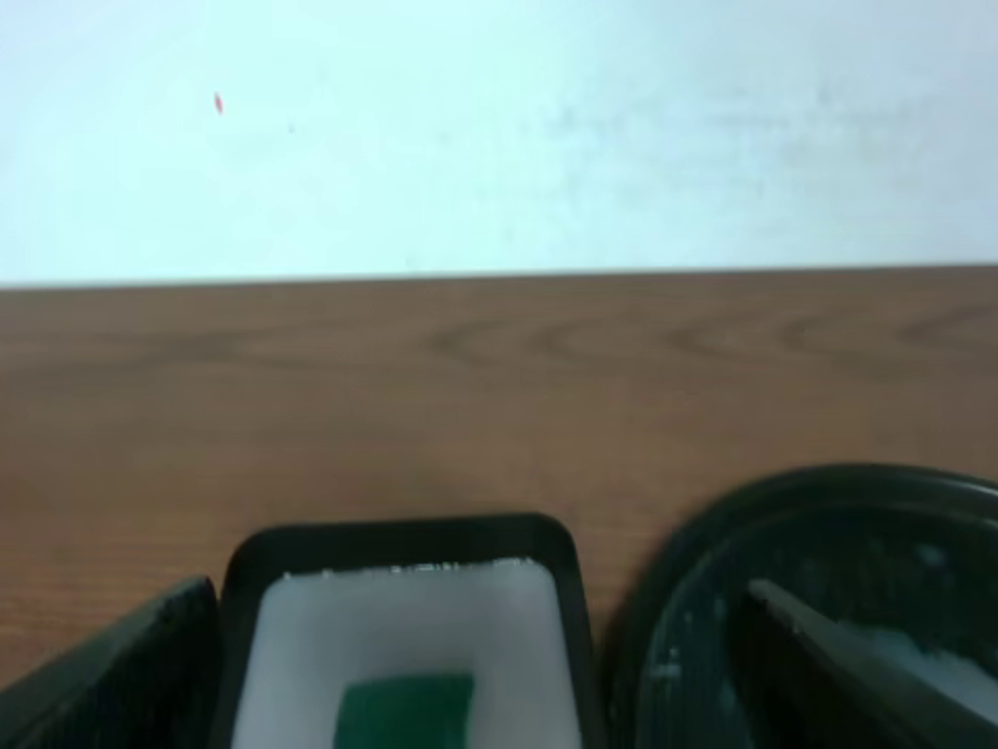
For alignment with the green sponge, what lateral step should the arm take? left by 34 millimetres
Measured only along the gripper's pointing direction, how far away from the fingertips is the green sponge? 139 millimetres
